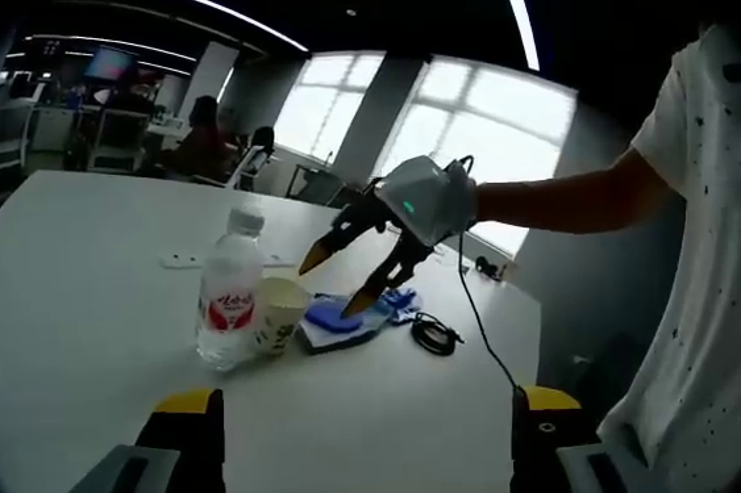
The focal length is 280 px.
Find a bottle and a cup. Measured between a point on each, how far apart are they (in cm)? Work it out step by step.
Bottle: pixel (233, 266), depth: about 22.1 cm
Cup: pixel (283, 299), depth: about 32.0 cm
Difference across the image: about 4.1 cm
Depth difference = 32.0 - 22.1 = 9.9 cm
Straight-line distance = sqrt(difference across the image^2 + depth difference^2) = sqrt(4.1^2 + 9.9^2) = 10.7 cm
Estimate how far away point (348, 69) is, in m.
3.262
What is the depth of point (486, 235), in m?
2.356
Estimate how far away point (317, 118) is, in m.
3.567
